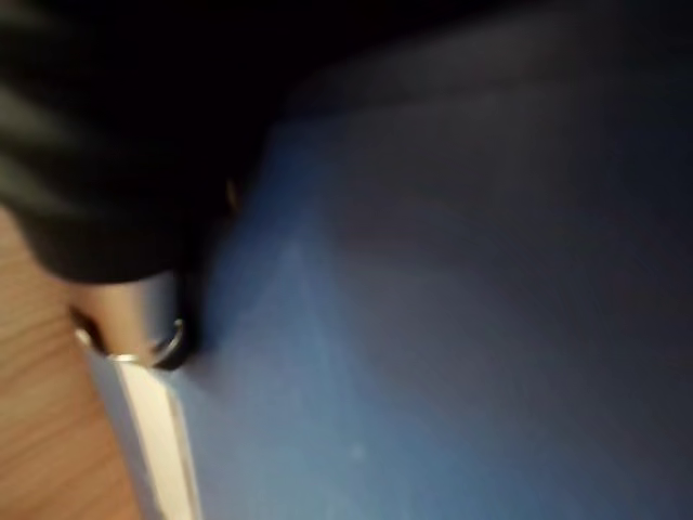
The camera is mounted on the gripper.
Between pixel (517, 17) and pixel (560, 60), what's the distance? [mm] 12
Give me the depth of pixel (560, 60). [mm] 65
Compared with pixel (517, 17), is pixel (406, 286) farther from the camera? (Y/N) Y
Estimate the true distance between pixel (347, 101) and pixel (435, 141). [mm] 26
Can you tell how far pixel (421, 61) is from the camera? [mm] 77
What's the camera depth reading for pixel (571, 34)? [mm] 70
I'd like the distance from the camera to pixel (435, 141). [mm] 80
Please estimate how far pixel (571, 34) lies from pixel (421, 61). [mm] 30
